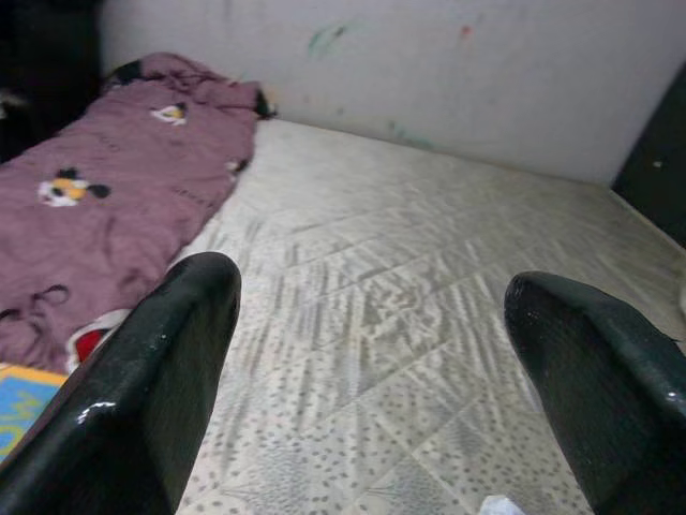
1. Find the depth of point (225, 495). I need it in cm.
44.9 centimetres
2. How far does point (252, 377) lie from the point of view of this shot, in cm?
57.7 centimetres
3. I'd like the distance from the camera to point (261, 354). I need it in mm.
613 millimetres
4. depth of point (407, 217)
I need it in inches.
41.8 inches
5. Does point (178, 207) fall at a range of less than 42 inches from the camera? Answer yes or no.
yes
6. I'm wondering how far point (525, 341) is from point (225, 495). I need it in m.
0.451 metres
